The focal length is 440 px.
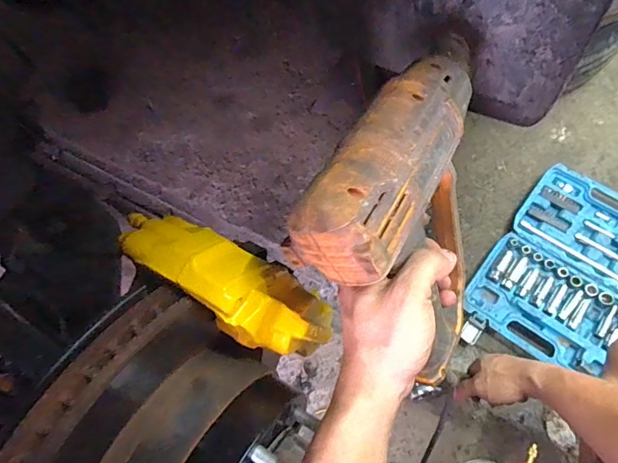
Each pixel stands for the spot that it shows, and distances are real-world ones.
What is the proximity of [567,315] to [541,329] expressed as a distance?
57mm

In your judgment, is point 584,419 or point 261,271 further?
point 584,419

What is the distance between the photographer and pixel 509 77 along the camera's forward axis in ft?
1.471

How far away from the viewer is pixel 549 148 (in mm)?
938

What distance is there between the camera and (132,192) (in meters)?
1.050

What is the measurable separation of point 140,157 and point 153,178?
0.082 metres

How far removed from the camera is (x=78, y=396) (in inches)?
10.64

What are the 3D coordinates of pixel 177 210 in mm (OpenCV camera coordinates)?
(-293, -46, 1011)

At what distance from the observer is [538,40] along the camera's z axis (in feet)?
1.267

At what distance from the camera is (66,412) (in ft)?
0.863

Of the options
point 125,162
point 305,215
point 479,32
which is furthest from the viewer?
point 125,162

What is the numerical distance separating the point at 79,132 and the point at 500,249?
1.057 m

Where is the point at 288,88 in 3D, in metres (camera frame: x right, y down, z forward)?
(-0.051, -0.363, 1.119)

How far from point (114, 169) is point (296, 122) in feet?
1.485

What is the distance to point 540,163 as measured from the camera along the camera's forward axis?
93.1 cm

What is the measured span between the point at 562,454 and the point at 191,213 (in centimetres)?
84.7

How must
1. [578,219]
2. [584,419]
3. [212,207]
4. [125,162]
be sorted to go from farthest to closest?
[125,162]
[212,207]
[578,219]
[584,419]

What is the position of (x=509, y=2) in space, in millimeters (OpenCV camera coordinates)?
(170, -195, 361)

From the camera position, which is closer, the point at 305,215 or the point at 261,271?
the point at 305,215

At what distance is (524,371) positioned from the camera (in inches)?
21.84

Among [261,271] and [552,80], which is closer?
[261,271]

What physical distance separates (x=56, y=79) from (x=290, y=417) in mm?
1114

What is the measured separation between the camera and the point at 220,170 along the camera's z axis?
1.051 meters
